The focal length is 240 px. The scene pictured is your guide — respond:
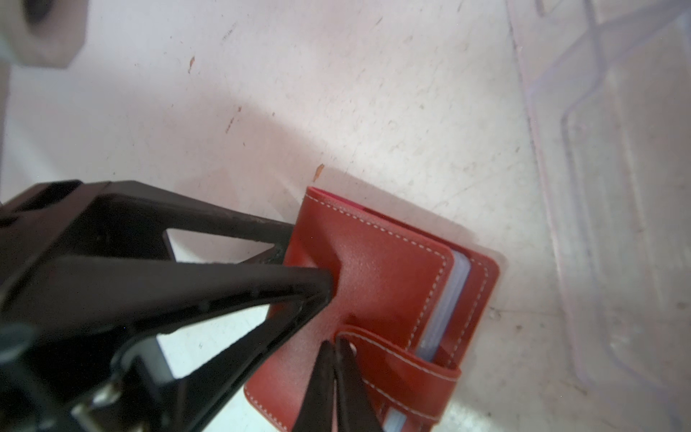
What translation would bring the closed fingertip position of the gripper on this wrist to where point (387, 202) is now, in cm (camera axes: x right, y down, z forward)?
(2.6, -5.6, 1.6)

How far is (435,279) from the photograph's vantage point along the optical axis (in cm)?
8.6

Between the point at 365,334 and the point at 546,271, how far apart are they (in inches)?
2.74

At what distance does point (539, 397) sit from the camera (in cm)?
8.8

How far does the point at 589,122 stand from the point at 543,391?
0.296 feet

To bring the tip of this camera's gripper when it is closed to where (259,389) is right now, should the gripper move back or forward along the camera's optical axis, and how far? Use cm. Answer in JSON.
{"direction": "forward", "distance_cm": 1.9}

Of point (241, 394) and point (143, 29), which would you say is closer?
point (241, 394)

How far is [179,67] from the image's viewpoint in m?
0.168

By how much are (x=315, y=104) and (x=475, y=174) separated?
8.2 cm

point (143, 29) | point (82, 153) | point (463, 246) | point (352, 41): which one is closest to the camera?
point (463, 246)

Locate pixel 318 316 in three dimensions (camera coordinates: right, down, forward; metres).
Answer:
(-0.006, 0.040, 0.102)

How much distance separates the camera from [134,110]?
18.8 centimetres

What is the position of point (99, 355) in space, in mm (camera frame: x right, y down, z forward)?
(-49, 28, 51)

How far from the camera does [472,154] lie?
97mm

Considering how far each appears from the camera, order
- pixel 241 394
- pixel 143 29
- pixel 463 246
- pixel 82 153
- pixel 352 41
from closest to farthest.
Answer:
pixel 463 246
pixel 352 41
pixel 241 394
pixel 143 29
pixel 82 153

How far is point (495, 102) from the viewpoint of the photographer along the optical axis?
0.094 m

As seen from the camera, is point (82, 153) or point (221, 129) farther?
point (82, 153)

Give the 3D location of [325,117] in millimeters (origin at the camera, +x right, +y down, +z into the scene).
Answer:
(-3, -47, 123)

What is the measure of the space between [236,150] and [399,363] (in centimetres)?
13.3

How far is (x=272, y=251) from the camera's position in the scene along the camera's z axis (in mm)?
123

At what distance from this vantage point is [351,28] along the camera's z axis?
0.119m

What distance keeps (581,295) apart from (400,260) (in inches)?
2.45

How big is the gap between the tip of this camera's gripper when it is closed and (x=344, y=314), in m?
0.015

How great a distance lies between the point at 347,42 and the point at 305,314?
120 millimetres

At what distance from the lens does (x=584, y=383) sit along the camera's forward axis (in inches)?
3.27

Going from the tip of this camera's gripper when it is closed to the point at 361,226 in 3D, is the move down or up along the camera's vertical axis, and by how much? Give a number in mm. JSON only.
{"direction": "up", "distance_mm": 46}
